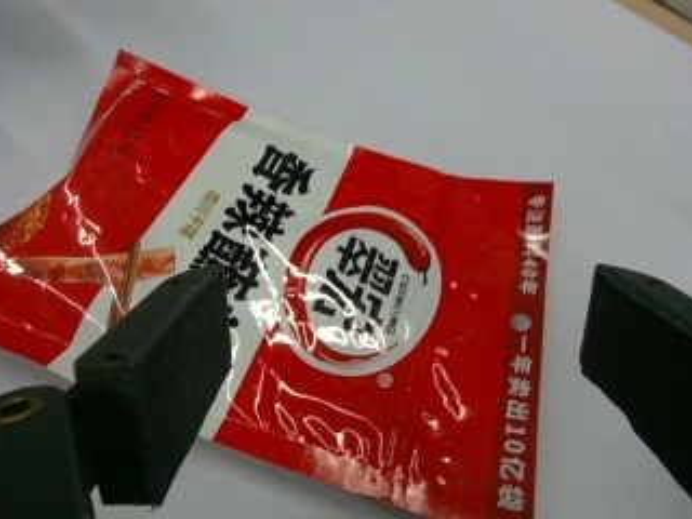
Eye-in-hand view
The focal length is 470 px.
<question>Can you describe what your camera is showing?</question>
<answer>A shiny red and white snack packet with Chinese writing and a chili pepper logo lies on a white surface, with black gripper fingers on either side.</answer>
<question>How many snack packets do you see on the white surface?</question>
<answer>There is one snack packet.</answer>
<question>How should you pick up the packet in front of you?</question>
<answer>Grip it gently by pinching its flexible wrapper, so that it doesn't tear and the contents aren't crushed.</answer>
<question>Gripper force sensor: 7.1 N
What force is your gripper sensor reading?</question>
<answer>The gripper force sensor reads 7.1 N.</answer>
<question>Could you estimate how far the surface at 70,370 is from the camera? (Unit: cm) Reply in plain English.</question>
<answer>The depth is 15.6 centimeters.</answer>
